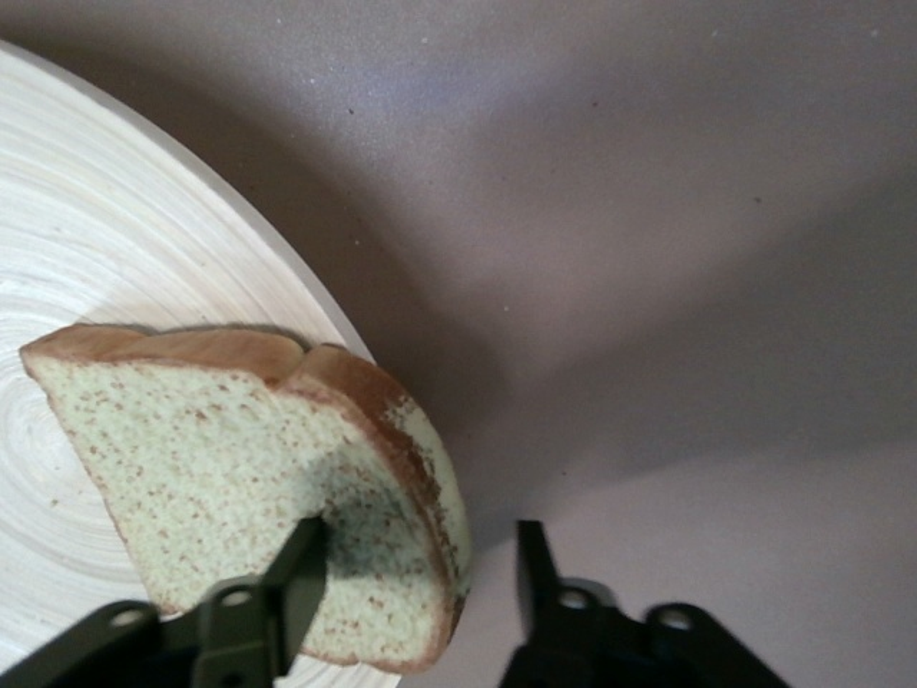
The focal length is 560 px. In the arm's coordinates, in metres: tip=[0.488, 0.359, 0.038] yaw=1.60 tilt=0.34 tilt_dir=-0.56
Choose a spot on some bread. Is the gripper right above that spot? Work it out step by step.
Bread: pixel (215, 437)
Where the gripper would land: (425, 548)
Error right in the image ≈ -0.057 m
Error up in the image ≈ 0.037 m
Image right, in the arm's axes = (cos(yaw), sin(yaw)) = (cos(1.60), sin(1.60)) = (-0.029, 1.000)
Image up, in the arm's axes = (-sin(yaw), cos(yaw)) = (-1.000, -0.029)
Move = error right × image right + error up × image up = -0.057 × (-0.029, 1.000) + 0.037 × (-1.000, -0.029) = (-0.035, -0.058) m
Goal = tip + move = (0.488, 0.359) + (-0.035, -0.058) = (0.453, 0.301) m
Distance to move = √((-0.035)² + (-0.058)²) = 0.068 m
Lined up (within 0.02 m)? 0.068 ≥ 0.02, so no
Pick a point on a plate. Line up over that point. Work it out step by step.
Plate: pixel (122, 230)
Where the gripper would land: (425, 548)
Error right in the image ≈ -0.085 m
Error up in the image ≈ 0.091 m
Image right, in the arm's axes = (cos(yaw), sin(yaw)) = (cos(1.60), sin(1.60)) = (-0.029, 1.000)
Image up, in the arm's axes = (-sin(yaw), cos(yaw)) = (-1.000, -0.029)
Move = error right × image right + error up × image up = -0.085 × (-0.029, 1.000) + 0.091 × (-1.000, -0.029) = (-0.089, -0.088) m
Goal = tip + move = (0.488, 0.359) + (-0.089, -0.088) = (0.399, 0.271) m
Distance to move = √((-0.089)² + (-0.088)²) = 0.125 m
Lined up before moving (within 0.02 m)? 0.125 ≥ 0.02, so no
